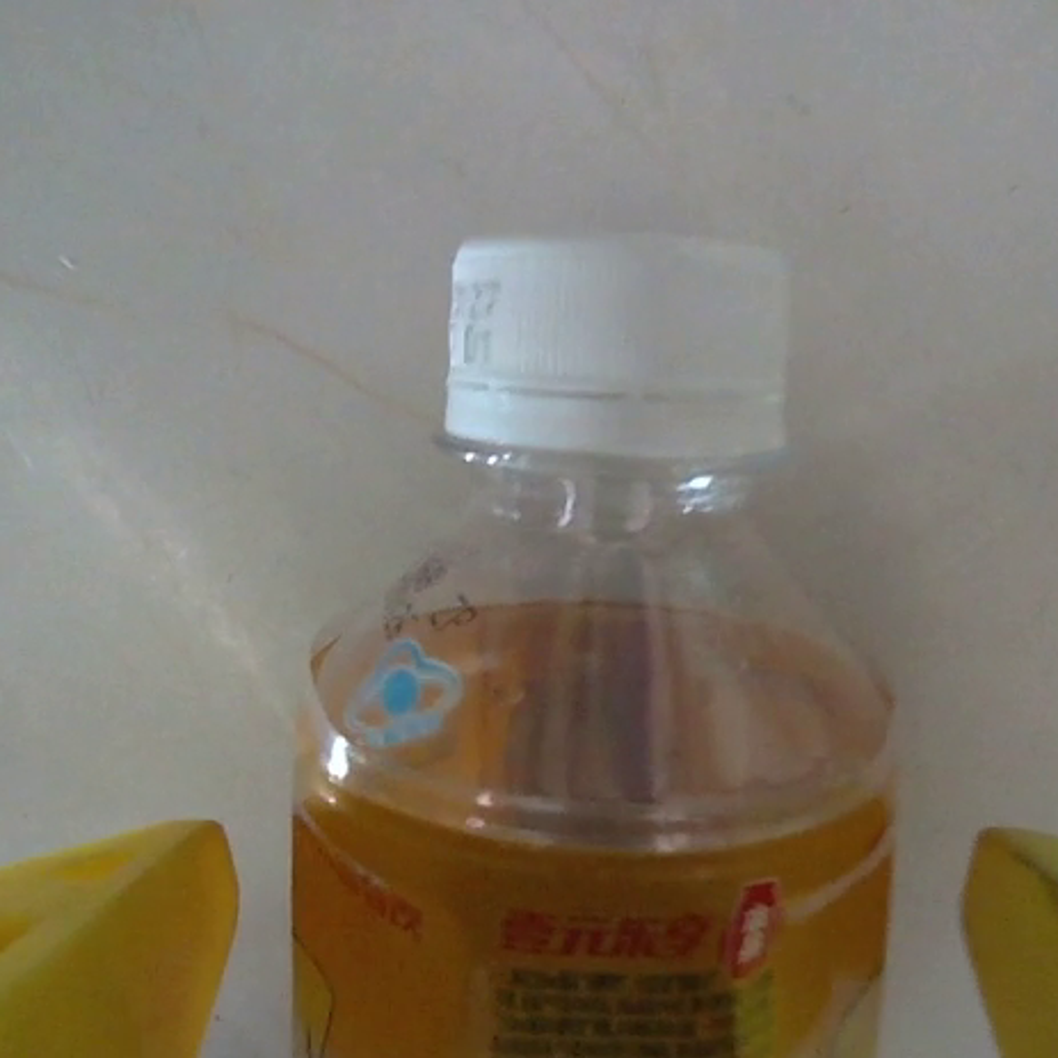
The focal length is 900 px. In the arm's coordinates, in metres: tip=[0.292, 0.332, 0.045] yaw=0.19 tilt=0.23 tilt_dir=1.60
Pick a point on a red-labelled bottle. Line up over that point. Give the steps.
Red-labelled bottle: at (595, 755)
Going straight down, the gripper lands at: (602, 867)
Gap right in the picture ≈ -0.002 m
Gap up in the picture ≈ 0.022 m
Picture right, in the arm's axes = (cos(yaw), sin(yaw)) = (cos(0.19), sin(0.19)) = (0.982, 0.189)
Picture up, in the arm's axes = (-sin(yaw), cos(yaw)) = (-0.189, 0.982)
Move = gap right × picture right + gap up × picture up = -0.002 × (0.982, 0.189) + 0.022 × (-0.189, 0.982) = (-0.006, 0.021) m
New position = tip + move = (0.292, 0.332) + (-0.006, 0.021) = (0.286, 0.353) m
Length of the move = √((-0.006)² + 0.021²) = 0.022 m
Already lined up (within 0.02 m)? 0.022 ≥ 0.02, so no
